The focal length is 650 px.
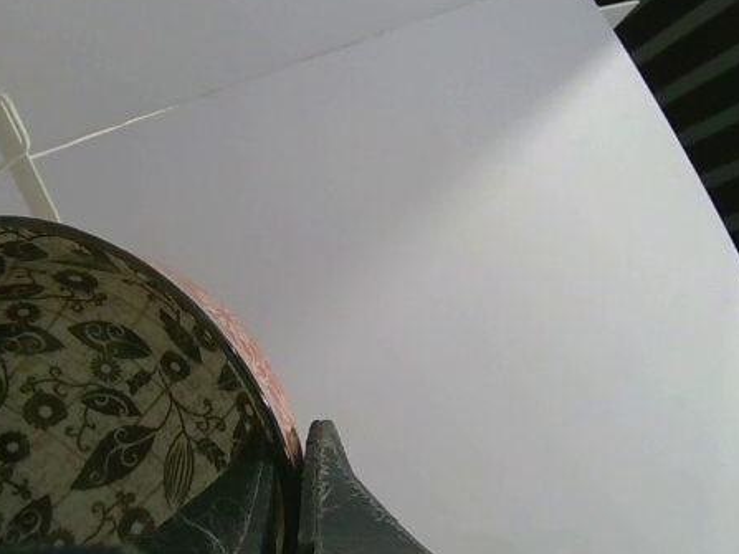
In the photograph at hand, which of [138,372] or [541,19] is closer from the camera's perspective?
[138,372]

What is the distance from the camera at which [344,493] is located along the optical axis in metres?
0.095

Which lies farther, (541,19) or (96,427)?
(541,19)

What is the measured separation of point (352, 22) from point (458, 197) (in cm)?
21.8

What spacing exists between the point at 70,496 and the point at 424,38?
2.330ft

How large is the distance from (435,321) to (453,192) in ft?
0.495

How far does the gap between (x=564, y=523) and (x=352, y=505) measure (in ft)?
2.283

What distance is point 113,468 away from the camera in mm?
160

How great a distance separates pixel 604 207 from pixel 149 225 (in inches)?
21.28

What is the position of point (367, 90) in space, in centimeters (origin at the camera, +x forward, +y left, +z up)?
(73.1, 0.3, 20.6)

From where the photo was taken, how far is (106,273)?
14.4 cm

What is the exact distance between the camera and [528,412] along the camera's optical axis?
716 mm

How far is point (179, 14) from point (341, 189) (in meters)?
0.244

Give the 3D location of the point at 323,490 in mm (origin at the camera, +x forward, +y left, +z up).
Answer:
(96, 7, -33)

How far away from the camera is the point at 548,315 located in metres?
0.752

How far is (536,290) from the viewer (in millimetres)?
753

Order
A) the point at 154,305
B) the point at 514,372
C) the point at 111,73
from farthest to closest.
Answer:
the point at 514,372
the point at 111,73
the point at 154,305

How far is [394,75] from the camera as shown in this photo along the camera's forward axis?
74.7cm

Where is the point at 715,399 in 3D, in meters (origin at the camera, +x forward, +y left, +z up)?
(0.816, -0.432, -0.154)

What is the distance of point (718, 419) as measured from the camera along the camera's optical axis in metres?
0.811

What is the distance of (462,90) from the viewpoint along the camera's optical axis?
0.777m

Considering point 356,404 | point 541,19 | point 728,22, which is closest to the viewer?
point 356,404

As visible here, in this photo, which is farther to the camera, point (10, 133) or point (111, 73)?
point (111, 73)
